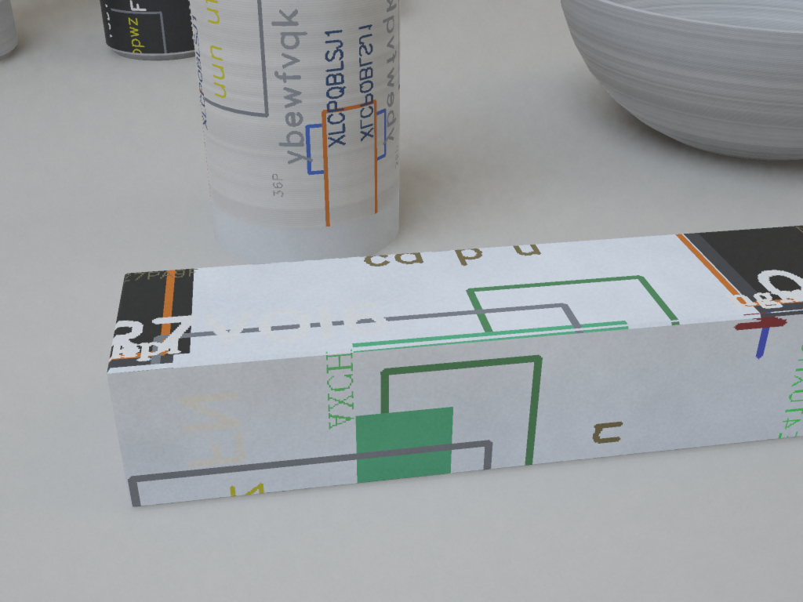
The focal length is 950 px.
Operator: Checking: how far is the surface at (379, 97) from the surface at (45, 274)?
Robot: About 0.124 m, straight-line.
Operator: Distance of the surface at (531, 300) relative to the surface at (309, 264)?
Robot: Just about 0.056 m.
Operator: Estimate the distance from the camera to the surface at (655, 45).
Robot: Estimated at 0.356 m.
Operator: Please report the distance between the lens and the surface at (309, 264).
Robot: The surface at (309, 264) sits about 0.236 m away.
